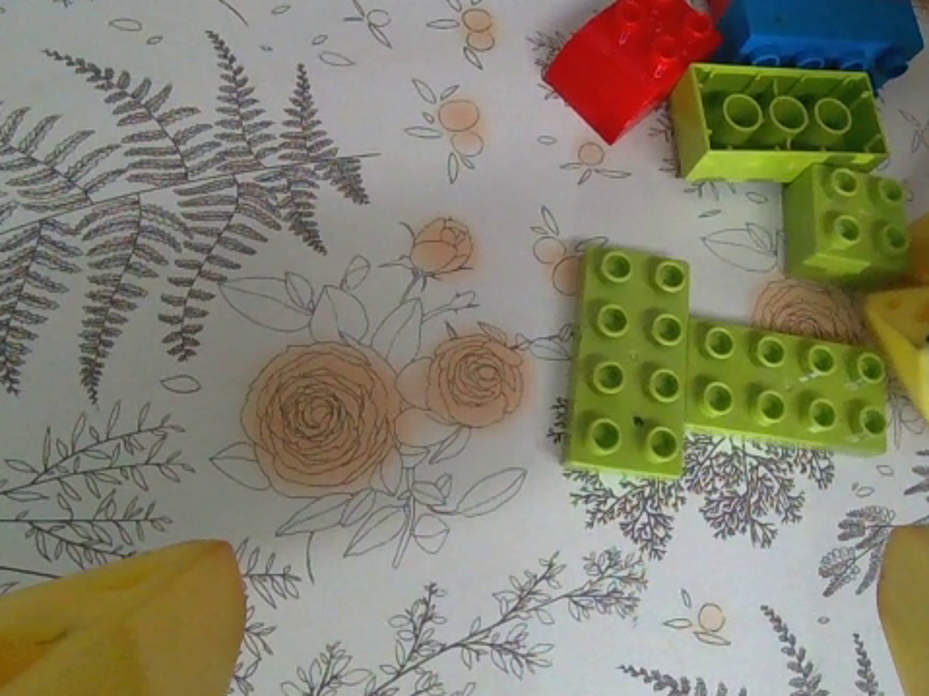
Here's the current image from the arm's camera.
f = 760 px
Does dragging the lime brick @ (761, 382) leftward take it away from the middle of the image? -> no
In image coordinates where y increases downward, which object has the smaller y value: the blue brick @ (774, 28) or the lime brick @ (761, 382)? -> the blue brick
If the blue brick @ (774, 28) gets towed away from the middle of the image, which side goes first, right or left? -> right
